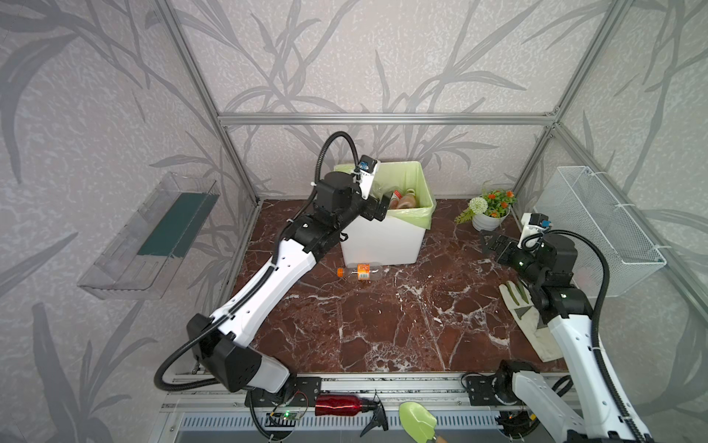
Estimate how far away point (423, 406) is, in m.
0.724
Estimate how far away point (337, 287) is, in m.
0.958
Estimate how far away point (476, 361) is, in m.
0.807
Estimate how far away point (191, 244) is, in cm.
67.9
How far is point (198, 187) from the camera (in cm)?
89.6
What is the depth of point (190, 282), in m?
0.855
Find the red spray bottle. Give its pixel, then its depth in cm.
(326, 404), 68.9 cm
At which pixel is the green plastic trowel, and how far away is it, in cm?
(411, 414), 71.5 cm
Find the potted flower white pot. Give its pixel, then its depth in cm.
(480, 210), 100.2 cm
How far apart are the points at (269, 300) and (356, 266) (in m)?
0.521
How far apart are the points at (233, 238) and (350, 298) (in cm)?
56.6
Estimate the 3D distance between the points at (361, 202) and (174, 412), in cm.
75.1
